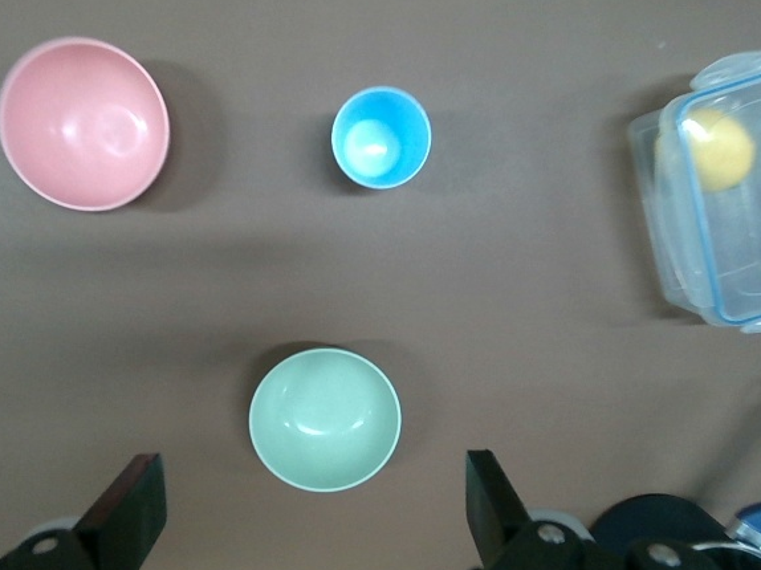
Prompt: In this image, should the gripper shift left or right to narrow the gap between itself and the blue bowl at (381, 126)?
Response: Right

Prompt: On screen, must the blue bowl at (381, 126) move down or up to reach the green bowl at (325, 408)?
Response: Down

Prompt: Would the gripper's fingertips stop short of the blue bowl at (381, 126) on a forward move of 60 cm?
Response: No

